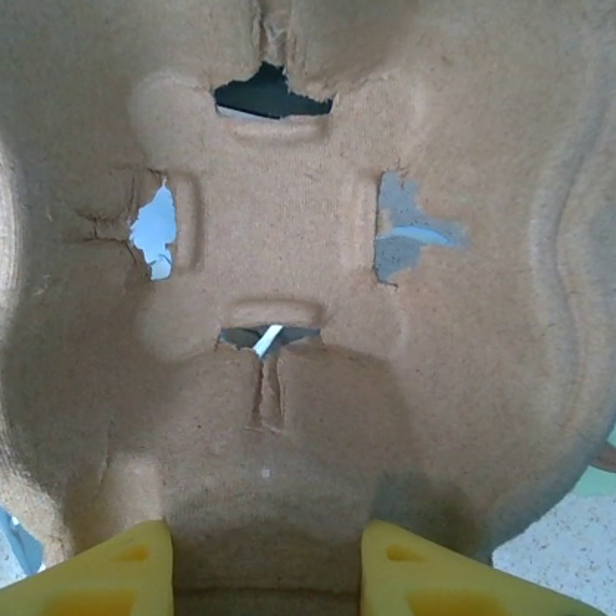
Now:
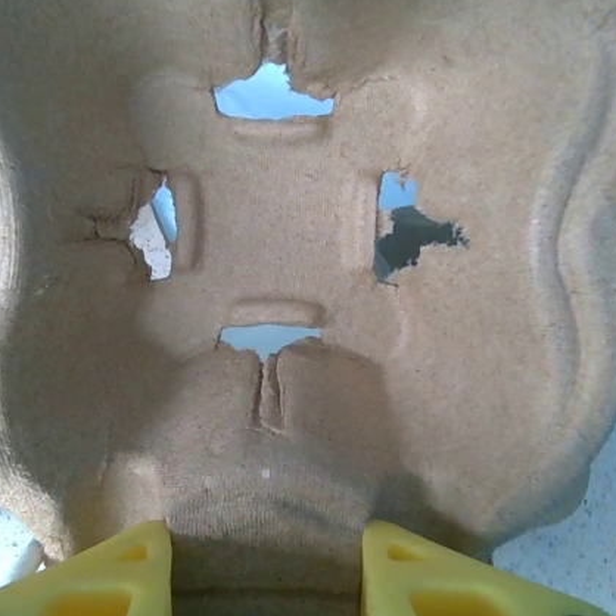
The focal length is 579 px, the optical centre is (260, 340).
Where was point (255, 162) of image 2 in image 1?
moved
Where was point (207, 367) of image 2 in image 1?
moved
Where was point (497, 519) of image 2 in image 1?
moved
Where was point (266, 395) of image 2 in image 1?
moved
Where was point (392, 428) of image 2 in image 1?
moved
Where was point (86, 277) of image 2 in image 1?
moved
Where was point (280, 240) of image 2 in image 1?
moved
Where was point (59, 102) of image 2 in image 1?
moved
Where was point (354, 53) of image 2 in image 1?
moved
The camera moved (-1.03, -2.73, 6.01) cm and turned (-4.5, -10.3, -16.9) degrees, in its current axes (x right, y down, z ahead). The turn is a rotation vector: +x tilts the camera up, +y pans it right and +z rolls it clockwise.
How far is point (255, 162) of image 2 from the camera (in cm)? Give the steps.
Match in image 1: it moved, so can't triangulate
Estimated depth: about 9.8 cm
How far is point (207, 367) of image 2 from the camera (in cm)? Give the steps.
Match in image 1: it moved, so can't triangulate
Estimated depth: about 10.0 cm
